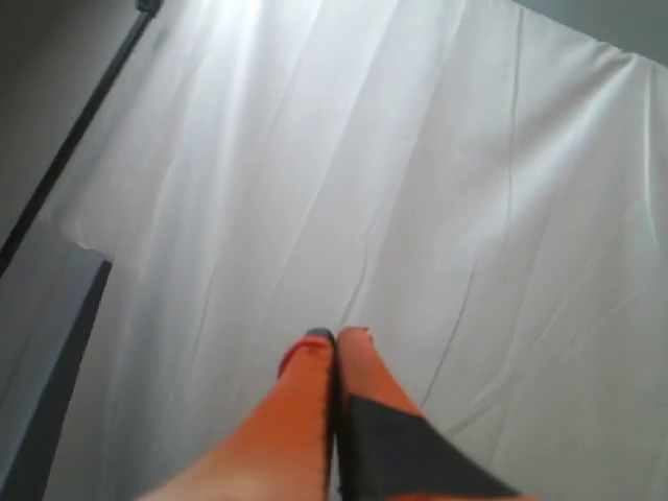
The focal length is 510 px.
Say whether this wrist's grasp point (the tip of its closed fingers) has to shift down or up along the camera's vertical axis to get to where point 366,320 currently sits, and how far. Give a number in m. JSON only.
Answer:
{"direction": "down", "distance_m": 0.114}

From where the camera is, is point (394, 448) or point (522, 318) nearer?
point (394, 448)

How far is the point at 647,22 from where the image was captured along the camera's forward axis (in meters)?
0.89

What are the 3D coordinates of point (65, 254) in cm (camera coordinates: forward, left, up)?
(89.1, 45.9, -4.6)

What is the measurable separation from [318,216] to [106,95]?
397 mm

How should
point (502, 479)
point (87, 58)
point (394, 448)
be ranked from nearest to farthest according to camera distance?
point (394, 448) → point (502, 479) → point (87, 58)

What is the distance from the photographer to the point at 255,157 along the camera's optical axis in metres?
0.83

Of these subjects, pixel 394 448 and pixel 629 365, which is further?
pixel 629 365

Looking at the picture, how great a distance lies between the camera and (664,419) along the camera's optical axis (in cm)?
78.7

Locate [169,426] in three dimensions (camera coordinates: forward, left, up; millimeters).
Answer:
(792, 249, -304)

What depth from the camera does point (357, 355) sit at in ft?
0.33

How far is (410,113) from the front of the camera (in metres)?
0.84

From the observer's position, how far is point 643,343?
0.81 m

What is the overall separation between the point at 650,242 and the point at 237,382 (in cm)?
69.2

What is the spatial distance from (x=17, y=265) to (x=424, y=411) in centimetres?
72.0

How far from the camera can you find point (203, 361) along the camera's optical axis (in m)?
0.80

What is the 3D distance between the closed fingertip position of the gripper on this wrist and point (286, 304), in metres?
0.69

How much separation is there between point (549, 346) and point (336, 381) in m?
0.80

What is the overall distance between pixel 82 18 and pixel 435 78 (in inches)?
24.71

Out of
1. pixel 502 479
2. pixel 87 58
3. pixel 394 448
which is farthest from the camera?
pixel 87 58

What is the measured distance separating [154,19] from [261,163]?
0.989 feet

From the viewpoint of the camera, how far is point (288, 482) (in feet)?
0.20

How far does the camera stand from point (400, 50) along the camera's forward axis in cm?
86.7

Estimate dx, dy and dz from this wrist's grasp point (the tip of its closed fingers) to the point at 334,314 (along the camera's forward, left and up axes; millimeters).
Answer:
(681, -2, -104)

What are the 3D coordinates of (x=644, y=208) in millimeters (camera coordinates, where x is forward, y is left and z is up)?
(840, -505, 31)

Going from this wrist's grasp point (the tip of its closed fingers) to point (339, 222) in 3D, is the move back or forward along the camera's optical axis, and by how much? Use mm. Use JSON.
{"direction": "forward", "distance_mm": 697}
